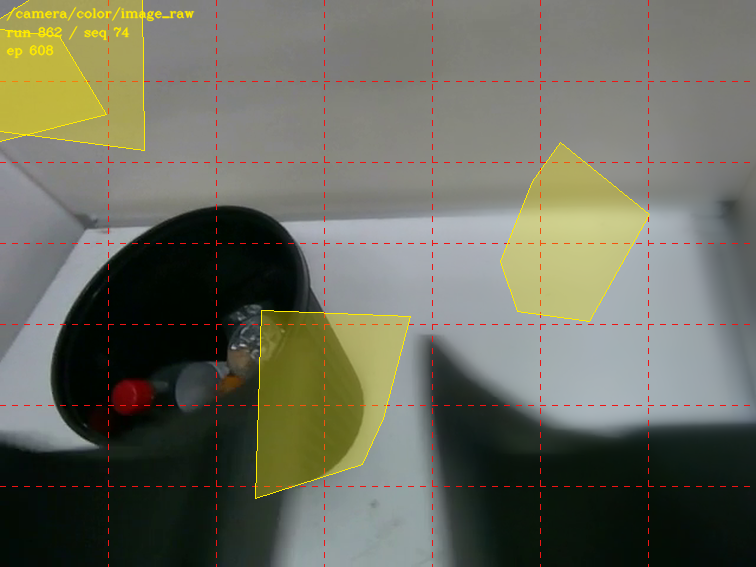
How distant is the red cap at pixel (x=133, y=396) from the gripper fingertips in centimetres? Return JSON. {"value_cm": 35.8}
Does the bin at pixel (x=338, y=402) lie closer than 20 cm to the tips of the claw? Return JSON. {"value": false}
